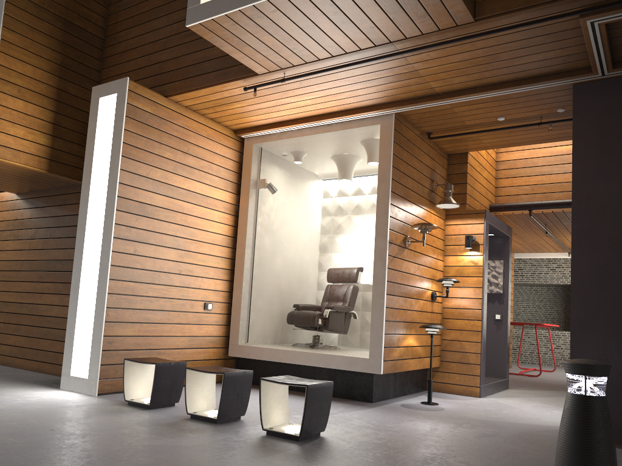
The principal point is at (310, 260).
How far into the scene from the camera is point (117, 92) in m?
5.34

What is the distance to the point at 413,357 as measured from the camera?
19.9ft

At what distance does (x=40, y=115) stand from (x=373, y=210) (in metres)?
4.24

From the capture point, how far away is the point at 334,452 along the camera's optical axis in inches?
135

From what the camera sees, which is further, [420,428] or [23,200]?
[23,200]

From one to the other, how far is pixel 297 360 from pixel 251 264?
1.38m

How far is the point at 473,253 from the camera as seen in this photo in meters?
6.73

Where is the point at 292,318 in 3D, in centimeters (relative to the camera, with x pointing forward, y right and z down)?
(678, -23, 74)

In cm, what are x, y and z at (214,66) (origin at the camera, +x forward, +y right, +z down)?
(534, -96, -192)

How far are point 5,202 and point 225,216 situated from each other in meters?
3.16

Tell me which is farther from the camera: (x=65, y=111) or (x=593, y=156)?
(x=65, y=111)

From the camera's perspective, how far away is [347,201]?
7.75 metres

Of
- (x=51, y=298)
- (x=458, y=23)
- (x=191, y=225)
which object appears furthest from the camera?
(x=51, y=298)

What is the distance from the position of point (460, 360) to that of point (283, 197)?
3.08 m

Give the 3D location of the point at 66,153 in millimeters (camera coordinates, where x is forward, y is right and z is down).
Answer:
(6010, -2731, -1186)

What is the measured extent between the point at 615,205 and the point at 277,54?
10.3 ft

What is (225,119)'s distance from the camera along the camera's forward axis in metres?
6.23

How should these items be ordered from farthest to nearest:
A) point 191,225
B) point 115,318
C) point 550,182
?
point 550,182
point 191,225
point 115,318

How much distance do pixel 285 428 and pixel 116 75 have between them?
15.1 feet

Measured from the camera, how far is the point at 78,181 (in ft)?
20.1

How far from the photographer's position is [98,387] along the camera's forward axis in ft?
16.4

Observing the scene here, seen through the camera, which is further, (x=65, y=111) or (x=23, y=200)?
(x=23, y=200)

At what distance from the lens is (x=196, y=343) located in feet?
19.8
